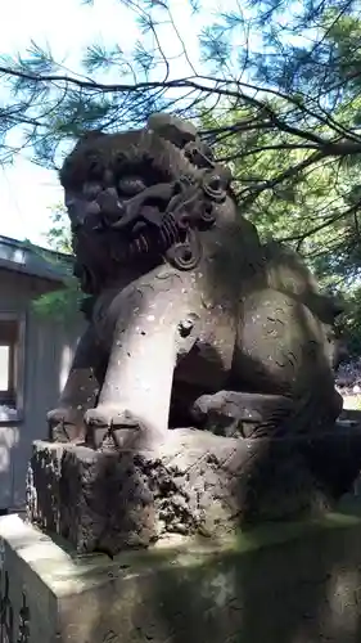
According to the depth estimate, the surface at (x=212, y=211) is 9 ft from the camera.
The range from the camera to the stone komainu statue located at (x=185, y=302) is 9 ft.
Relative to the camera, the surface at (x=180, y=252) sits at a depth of 9 ft.
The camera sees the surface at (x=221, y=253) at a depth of 9 ft.
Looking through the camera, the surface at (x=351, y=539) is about 9 ft away.
